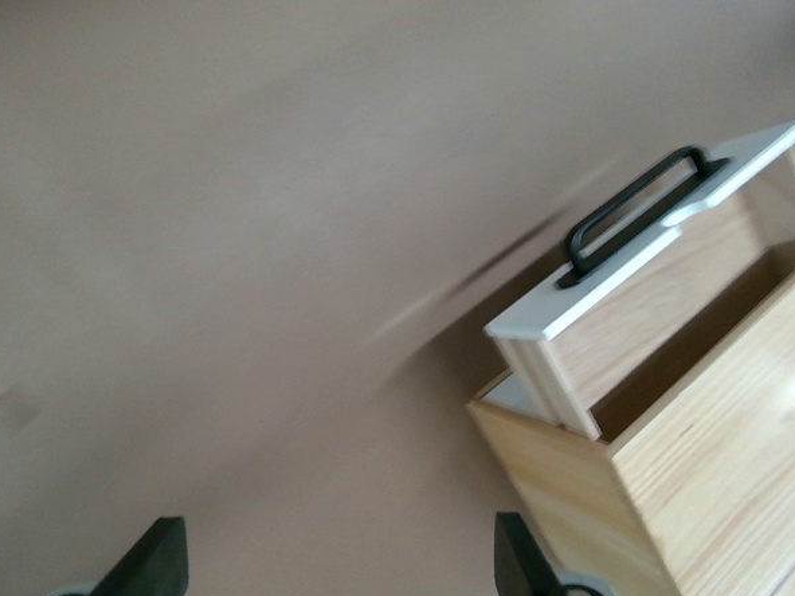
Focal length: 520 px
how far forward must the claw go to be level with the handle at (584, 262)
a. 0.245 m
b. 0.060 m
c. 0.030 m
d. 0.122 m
a

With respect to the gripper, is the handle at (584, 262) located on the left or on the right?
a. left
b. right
b

